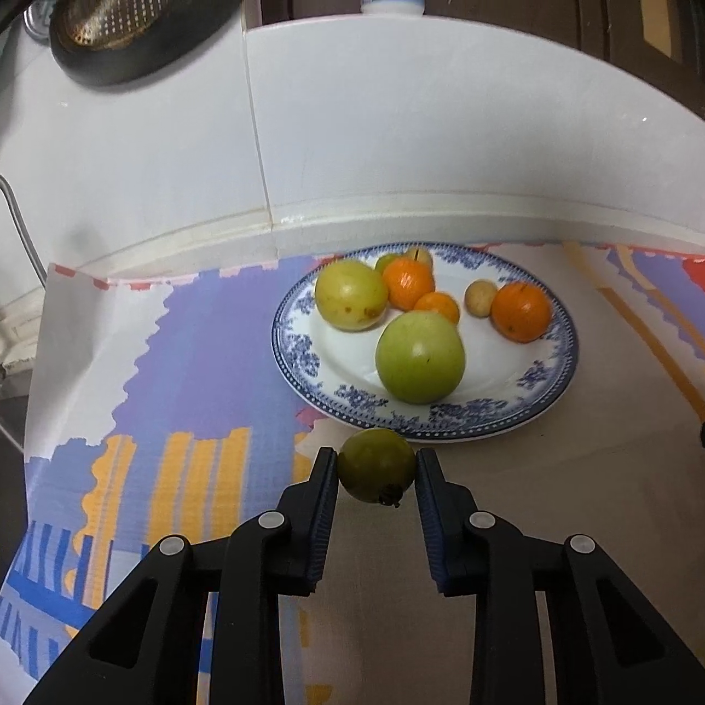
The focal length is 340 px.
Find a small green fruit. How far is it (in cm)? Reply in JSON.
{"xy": [375, 463], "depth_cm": 10.4}
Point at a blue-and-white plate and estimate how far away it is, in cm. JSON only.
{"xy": [509, 383], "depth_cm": 18.9}
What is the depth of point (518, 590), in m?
0.049
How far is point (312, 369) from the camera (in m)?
0.201
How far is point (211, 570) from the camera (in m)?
0.058
